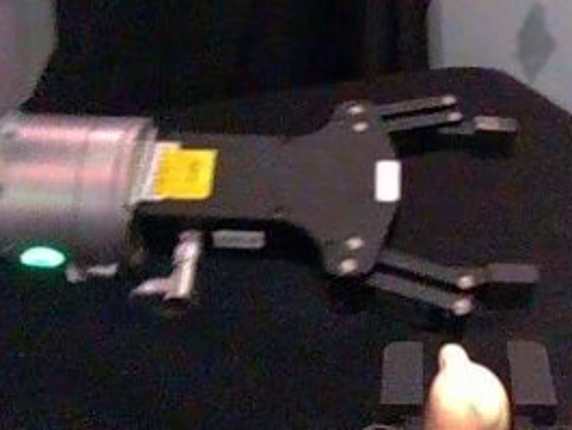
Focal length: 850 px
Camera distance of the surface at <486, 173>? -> Roughly 62.0 cm from the viewpoint.
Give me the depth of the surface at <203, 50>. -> 95.8 cm, roughly.
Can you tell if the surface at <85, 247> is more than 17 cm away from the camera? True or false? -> true
